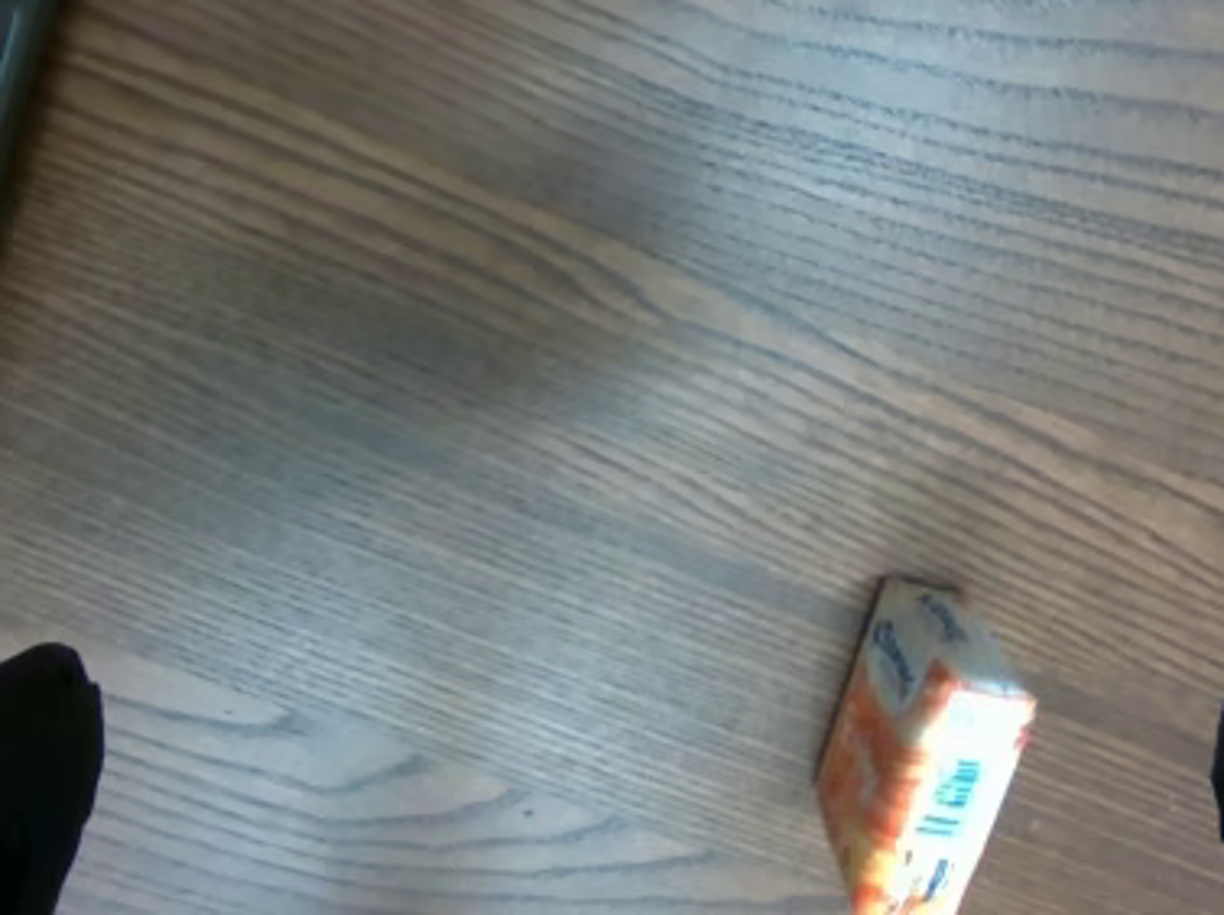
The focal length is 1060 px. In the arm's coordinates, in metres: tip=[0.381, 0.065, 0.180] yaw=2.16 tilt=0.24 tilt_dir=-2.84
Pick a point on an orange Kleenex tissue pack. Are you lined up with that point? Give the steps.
Orange Kleenex tissue pack: pixel (936, 708)
Going straight down, the gripper lands at: (587, 305)
Error right in the picture ≈ 0.083 m
Error up in the picture ≈ -0.089 m
Picture right, in the arm's axes = (cos(yaw), sin(yaw)) = (cos(2.16), sin(2.16)) = (-0.556, 0.831)
Picture up, in the arm's axes = (-sin(yaw), cos(yaw)) = (-0.831, -0.556)
Move = error right * picture right + error up * picture up = 0.083 * (-0.556, 0.831) + (-0.089) * (-0.831, -0.556) = (0.028, 0.118) m
Goal = tip + move = (0.381, 0.065) + (0.028, 0.118) = (0.409, 0.183) m
Length of the move = sqrt(0.028^2 + 0.118^2) = 0.121 m
Lined up (within 0.02 m)? 0.121 >= 0.02, so no
